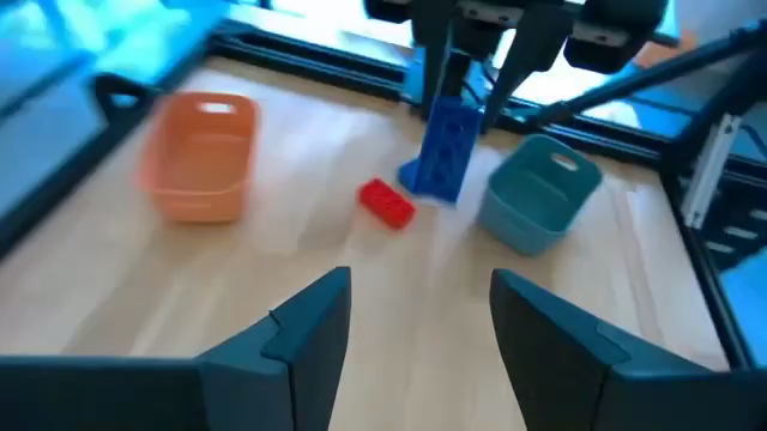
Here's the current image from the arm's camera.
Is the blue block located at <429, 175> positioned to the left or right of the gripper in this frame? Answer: right
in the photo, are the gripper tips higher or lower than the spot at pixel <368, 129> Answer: lower
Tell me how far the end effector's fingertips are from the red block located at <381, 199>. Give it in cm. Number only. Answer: 34
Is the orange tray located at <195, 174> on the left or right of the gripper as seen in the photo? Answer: left
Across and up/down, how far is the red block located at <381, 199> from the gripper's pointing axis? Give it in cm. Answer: 2 to the left; 8 down
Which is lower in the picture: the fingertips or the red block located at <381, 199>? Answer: the fingertips
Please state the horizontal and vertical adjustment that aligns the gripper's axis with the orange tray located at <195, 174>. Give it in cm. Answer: 23 to the left; 5 down
